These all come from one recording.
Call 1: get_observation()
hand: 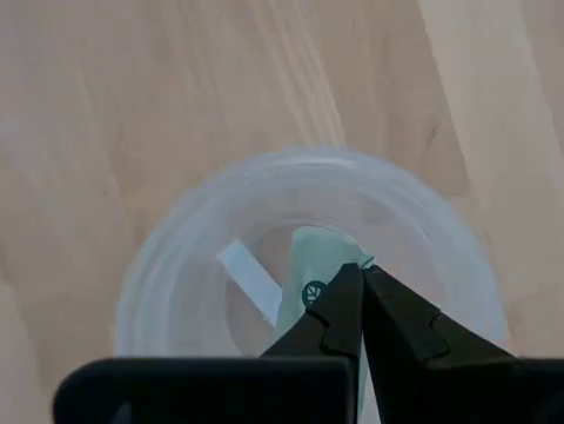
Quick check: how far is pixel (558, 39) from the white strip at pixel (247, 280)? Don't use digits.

Eighteen centimetres.

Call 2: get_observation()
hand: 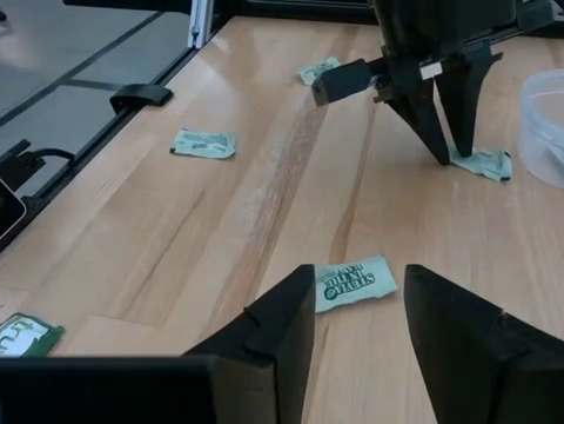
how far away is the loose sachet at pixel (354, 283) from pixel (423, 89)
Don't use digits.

Fifteen centimetres.

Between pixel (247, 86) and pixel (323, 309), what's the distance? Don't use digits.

Twenty-seven centimetres.

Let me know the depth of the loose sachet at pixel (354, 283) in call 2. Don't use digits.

Twenty-three centimetres.

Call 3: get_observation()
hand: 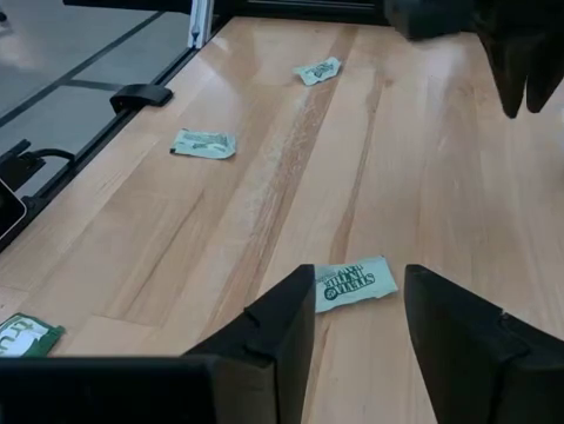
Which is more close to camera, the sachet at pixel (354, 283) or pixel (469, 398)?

Pixel (469, 398).

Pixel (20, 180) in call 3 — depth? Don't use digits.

Twenty-nine centimetres.

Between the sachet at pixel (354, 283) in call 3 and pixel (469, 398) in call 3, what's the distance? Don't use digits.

Sixteen centimetres.

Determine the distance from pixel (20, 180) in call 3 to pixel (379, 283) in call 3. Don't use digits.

Twenty-six centimetres.

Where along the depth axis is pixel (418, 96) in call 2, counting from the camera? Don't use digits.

Twenty-seven centimetres.

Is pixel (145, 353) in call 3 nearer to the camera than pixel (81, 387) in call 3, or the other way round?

Pixel (81, 387) in call 3.

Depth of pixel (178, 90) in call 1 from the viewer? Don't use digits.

Sixteen centimetres.

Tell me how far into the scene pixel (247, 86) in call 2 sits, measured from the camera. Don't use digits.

Forty-one centimetres.

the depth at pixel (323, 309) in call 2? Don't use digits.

Twenty-two centimetres.

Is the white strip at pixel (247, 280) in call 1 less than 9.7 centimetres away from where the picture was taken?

No.

